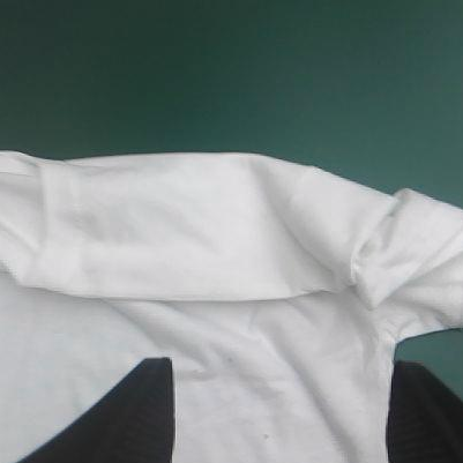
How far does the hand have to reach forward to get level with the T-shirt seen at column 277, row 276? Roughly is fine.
approximately 25 cm
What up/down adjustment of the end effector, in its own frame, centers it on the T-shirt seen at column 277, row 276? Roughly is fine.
down: 8 cm
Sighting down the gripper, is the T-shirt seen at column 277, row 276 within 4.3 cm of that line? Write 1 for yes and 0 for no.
0
